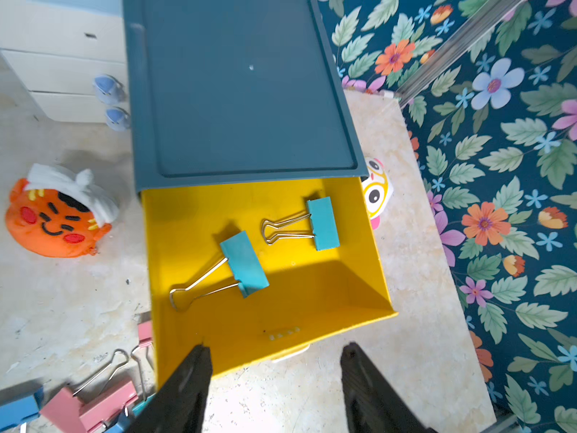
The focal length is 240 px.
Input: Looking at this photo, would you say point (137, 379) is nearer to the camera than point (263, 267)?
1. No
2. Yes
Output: 1
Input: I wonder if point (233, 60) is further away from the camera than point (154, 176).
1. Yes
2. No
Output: 1
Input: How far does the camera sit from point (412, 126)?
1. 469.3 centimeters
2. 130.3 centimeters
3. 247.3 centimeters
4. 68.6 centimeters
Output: 4
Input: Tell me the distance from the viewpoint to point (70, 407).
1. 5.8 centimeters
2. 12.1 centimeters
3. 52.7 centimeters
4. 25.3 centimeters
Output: 4
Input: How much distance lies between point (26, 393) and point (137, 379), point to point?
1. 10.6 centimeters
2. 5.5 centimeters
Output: 1
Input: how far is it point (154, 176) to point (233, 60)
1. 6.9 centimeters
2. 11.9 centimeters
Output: 2
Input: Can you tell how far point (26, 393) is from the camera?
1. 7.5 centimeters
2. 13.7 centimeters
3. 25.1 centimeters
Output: 3
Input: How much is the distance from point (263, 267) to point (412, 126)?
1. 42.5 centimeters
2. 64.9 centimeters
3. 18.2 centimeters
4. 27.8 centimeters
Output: 2
